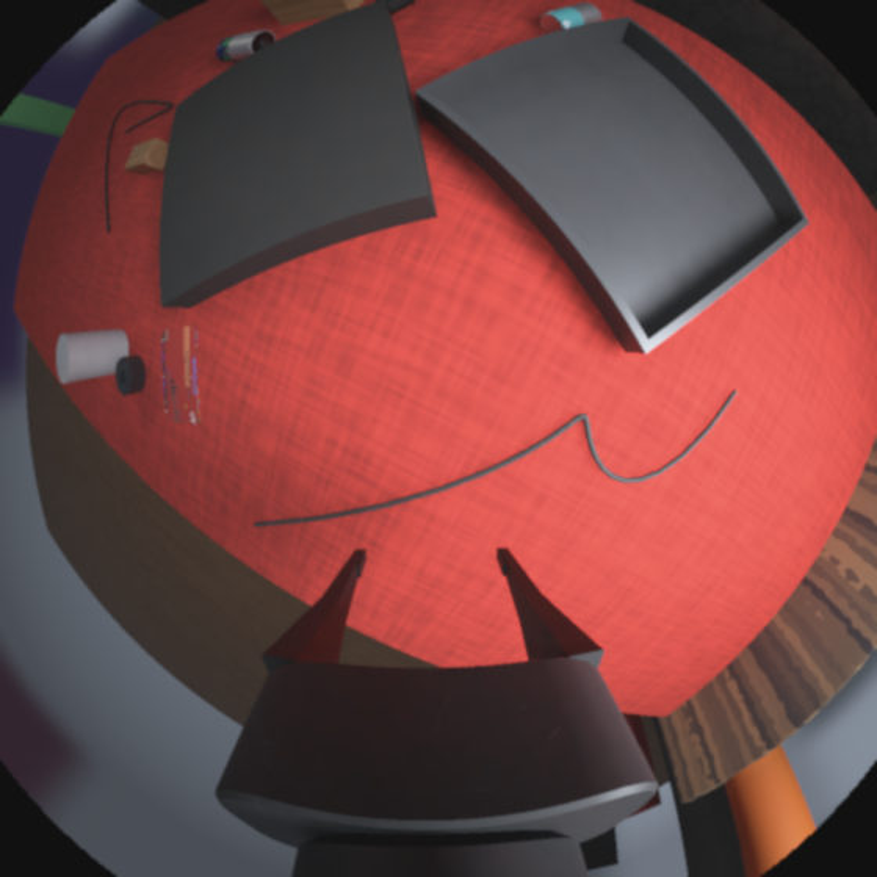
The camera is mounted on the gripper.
How far past the fingertips, in the pointing direction, is the box at <292, 155>, in meters? Digits only.
Answer:
0.035
Is the spot at pixel <345, 439> further left than the gripper is?
Answer:
yep
find the forward offset of the gear at <132, 376> from the fingertips along the tool axis
Give it in meters. Digits only.
Answer:
0.097
